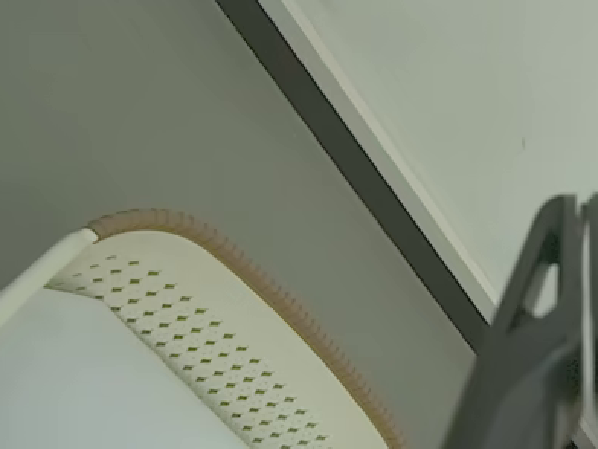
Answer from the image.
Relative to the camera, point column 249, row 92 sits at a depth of 74.3 cm.
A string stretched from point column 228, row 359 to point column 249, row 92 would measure 29.3 cm.
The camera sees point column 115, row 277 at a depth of 50.8 cm.
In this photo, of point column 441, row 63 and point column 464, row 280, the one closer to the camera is point column 441, row 63.
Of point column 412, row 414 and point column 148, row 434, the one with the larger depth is point column 412, row 414.
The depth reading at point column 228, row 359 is 54.0 cm.
